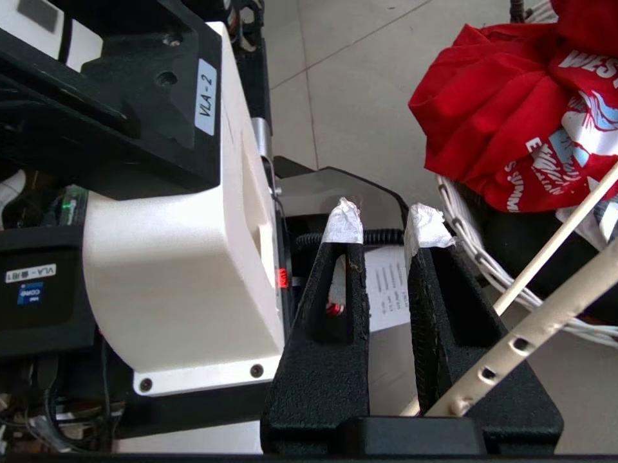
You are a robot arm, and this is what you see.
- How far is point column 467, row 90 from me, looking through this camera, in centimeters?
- 38.3 centimeters
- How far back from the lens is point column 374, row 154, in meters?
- 0.909 meters
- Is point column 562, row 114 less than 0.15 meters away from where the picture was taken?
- no
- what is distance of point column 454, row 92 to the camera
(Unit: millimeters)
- 389 millimeters
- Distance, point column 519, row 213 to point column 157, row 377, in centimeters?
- 35.3 centimeters
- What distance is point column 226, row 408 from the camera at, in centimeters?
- 35.8 centimeters
